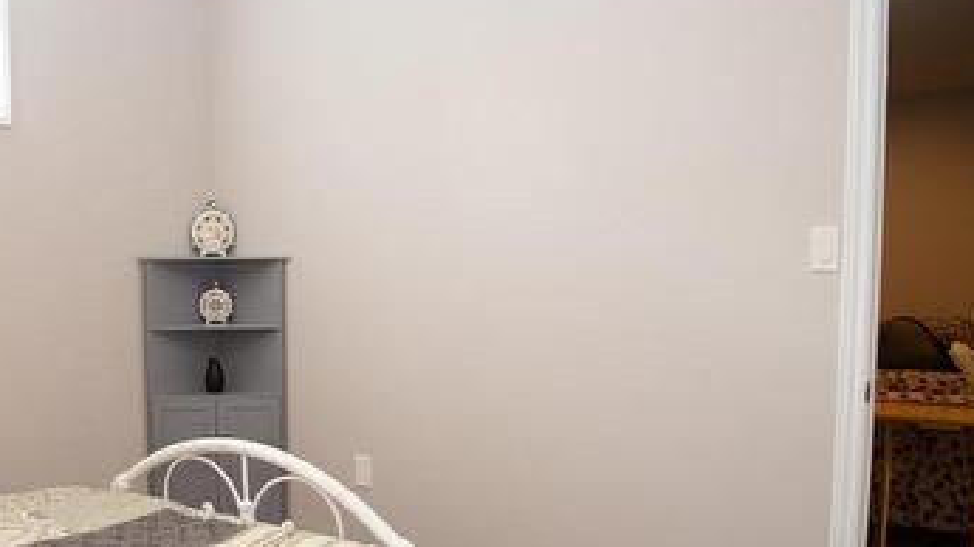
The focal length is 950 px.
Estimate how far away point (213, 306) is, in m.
3.812
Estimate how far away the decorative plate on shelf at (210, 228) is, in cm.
382.0
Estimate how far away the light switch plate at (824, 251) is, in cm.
253.5
